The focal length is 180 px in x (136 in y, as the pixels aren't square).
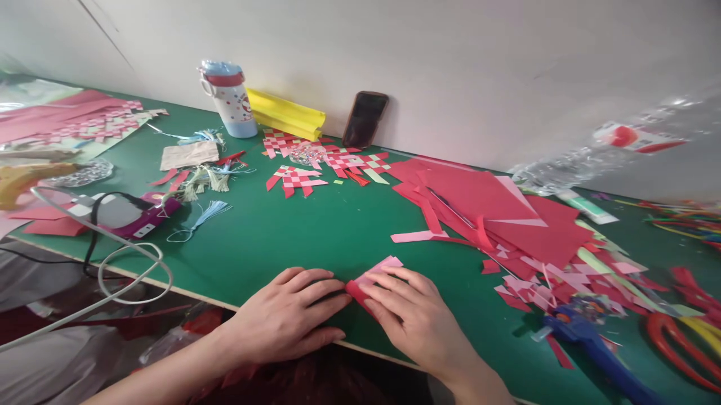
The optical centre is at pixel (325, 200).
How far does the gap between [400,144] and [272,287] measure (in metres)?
0.536

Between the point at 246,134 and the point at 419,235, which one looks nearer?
the point at 419,235

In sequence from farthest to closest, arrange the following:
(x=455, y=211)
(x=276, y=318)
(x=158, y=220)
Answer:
(x=455, y=211) > (x=158, y=220) > (x=276, y=318)

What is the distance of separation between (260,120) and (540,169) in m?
0.724

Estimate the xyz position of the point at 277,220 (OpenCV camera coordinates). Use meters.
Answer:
(-0.088, 0.049, 0.327)

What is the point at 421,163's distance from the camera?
491mm

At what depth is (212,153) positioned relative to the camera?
436 mm

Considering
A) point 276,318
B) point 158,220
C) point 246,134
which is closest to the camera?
point 276,318

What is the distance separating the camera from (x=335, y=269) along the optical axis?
274mm

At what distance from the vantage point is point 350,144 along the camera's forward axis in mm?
493

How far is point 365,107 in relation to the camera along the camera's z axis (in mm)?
430

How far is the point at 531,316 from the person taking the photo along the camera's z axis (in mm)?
259

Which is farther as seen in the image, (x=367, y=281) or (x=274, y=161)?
(x=274, y=161)

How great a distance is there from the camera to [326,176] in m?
0.419

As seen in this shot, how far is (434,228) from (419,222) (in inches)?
1.15

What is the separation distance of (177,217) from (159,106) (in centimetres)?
58.8

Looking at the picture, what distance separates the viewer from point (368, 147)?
0.507 metres

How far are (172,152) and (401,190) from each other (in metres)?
0.565

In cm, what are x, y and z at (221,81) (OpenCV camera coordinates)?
(-21.8, -33.1, 37.2)

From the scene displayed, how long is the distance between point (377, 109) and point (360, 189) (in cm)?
26.0

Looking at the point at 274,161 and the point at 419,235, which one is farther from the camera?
the point at 274,161

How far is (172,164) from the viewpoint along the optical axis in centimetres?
40.5

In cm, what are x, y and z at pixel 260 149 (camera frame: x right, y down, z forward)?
(-17.3, -18.4, 47.5)
